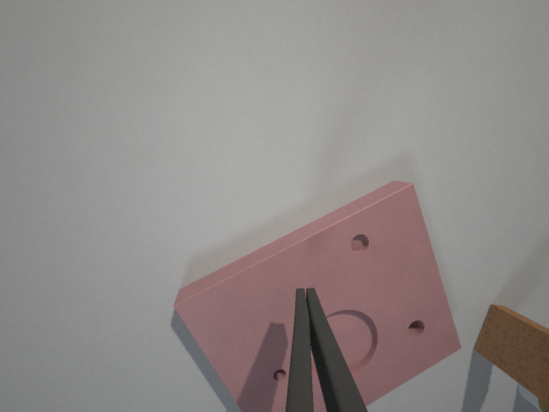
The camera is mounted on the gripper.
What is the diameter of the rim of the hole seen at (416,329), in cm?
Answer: 1.3
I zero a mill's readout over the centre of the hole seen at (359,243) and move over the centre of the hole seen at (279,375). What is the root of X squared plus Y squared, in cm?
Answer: 9.5
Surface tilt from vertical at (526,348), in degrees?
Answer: 0
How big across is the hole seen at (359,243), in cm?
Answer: 1.2
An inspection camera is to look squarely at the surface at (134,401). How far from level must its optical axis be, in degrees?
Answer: 90
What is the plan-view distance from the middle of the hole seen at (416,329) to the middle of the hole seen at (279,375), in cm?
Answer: 9.7
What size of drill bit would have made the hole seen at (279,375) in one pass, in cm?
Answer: 0.8
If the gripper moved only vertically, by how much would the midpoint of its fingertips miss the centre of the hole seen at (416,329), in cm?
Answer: 9.9
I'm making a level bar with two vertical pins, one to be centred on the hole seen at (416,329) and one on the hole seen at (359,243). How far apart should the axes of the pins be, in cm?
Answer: 7.9
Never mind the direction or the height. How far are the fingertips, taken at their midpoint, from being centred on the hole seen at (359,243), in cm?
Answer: 4.6
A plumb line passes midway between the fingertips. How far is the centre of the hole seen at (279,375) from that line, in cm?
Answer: 6.3
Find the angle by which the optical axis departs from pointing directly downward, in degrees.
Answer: 15
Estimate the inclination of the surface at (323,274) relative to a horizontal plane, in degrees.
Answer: 0
